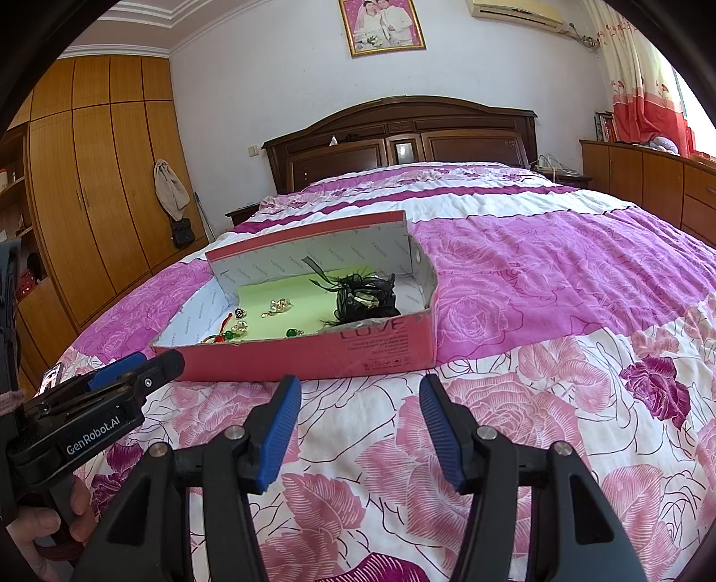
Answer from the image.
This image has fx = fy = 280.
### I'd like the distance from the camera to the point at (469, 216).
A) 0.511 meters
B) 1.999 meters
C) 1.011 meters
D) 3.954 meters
A

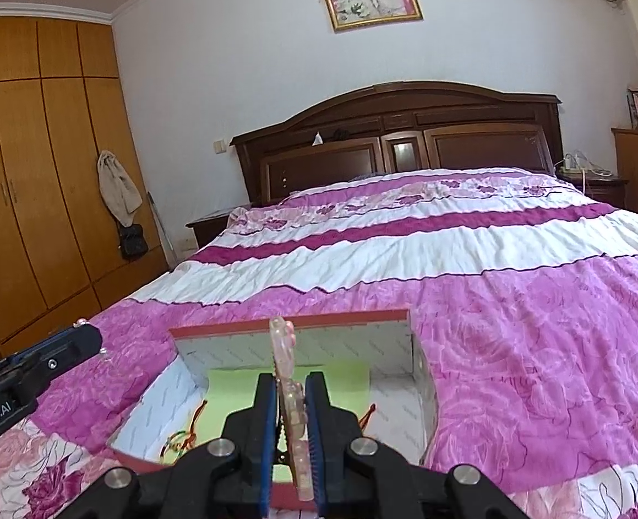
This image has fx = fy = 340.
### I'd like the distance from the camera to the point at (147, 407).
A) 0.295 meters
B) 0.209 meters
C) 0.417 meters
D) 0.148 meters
A

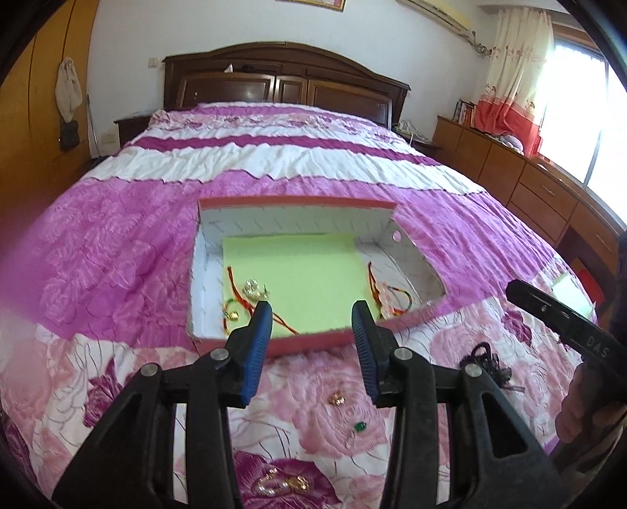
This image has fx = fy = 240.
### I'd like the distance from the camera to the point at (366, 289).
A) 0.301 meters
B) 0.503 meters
A

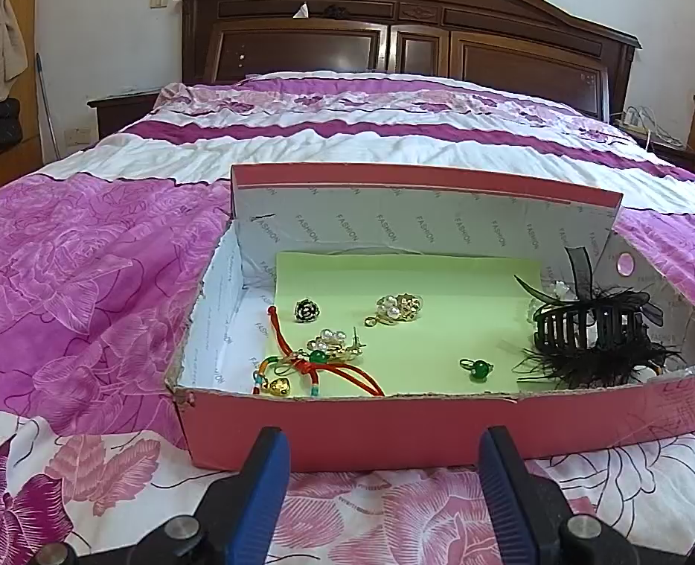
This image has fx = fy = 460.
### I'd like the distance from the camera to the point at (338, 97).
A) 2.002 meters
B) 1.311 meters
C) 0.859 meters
B

